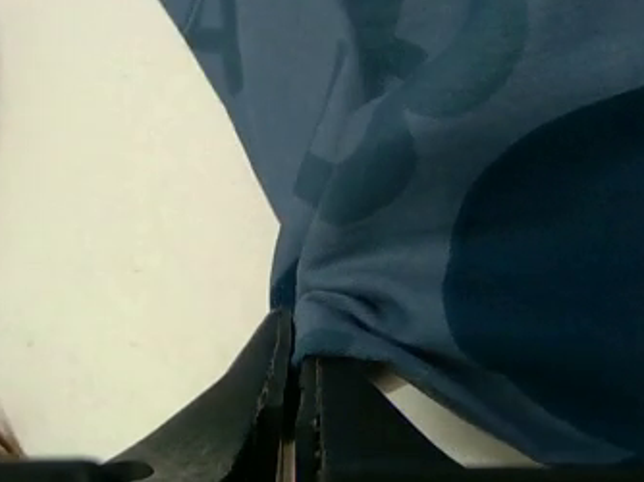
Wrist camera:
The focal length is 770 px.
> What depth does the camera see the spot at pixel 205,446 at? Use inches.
3.3 inches
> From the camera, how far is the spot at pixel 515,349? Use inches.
5.8 inches
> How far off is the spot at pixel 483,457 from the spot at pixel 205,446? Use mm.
129 millimetres
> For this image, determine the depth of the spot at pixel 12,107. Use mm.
342 millimetres
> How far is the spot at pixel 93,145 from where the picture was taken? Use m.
0.304 metres
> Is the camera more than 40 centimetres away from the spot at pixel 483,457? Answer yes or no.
no
